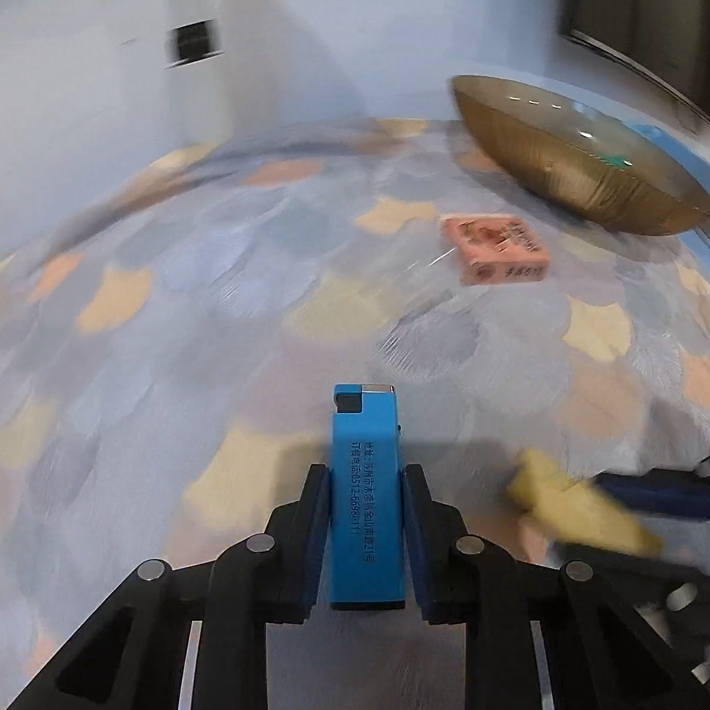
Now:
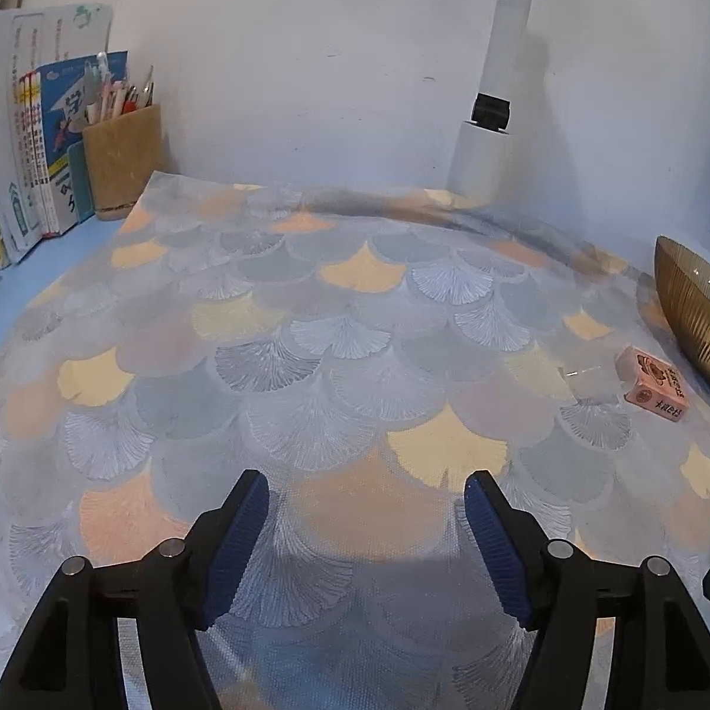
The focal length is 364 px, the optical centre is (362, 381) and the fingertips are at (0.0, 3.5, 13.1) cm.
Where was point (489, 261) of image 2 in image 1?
[241, 203]
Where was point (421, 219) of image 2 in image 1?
[161, 196]
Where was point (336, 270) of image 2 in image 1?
[89, 314]
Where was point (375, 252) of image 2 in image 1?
[119, 268]
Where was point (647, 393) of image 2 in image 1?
[487, 268]
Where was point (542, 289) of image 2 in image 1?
[316, 202]
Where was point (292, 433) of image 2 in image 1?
[102, 546]
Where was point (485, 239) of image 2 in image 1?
[236, 177]
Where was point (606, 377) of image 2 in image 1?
[430, 269]
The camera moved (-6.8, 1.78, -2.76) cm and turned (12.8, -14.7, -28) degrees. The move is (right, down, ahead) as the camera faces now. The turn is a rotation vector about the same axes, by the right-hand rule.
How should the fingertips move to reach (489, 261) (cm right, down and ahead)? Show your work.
Same point in image 1: (241, 203)
Lens distortion: too large to triangulate
Depth ≈ 25.1 cm
Right of the camera ≈ 9.6 cm
Down from the camera ≈ -9.1 cm
From the fingertips = (right, down, depth) − fingertips = (9.6, -9.1, 25.1) − (0.0, 3.5, 13.1) = (9.6, -12.6, 12.0) cm
Would closing now pinch that exact spot? no
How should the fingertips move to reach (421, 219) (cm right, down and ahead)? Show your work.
Same point in image 1: (161, 196)
Lens distortion: too large to triangulate
Depth ≈ 27.9 cm
Right of the camera ≈ 4.9 cm
Down from the camera ≈ -13.5 cm
From the fingertips = (right, down, depth) − fingertips = (4.9, -13.5, 27.9) − (0.0, 3.5, 13.1) = (4.9, -17.0, 14.8) cm
Would closing now pinch that exact spot? no
